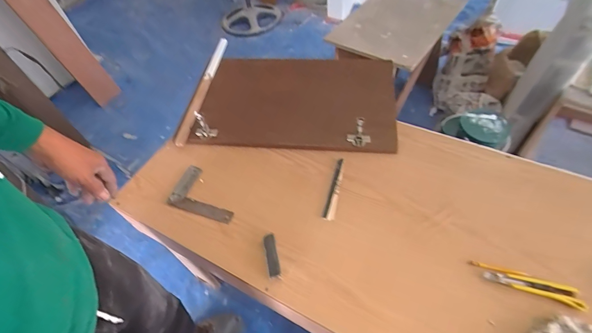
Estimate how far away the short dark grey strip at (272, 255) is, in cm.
72.4
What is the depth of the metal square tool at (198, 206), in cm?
85.0
